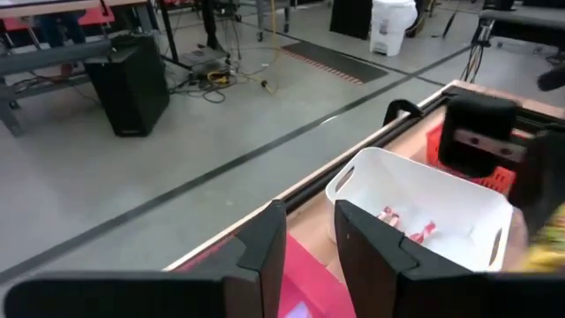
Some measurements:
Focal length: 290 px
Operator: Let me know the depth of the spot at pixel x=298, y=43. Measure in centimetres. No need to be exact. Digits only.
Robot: 401
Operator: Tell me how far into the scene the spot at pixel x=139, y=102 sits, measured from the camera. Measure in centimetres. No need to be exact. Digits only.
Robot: 206
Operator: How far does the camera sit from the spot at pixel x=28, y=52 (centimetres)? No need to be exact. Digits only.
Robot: 206
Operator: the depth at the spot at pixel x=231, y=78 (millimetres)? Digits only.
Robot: 3097
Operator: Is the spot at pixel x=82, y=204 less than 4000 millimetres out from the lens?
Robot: Yes
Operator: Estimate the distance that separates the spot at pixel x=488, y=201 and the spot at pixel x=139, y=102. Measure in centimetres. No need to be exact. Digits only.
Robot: 220
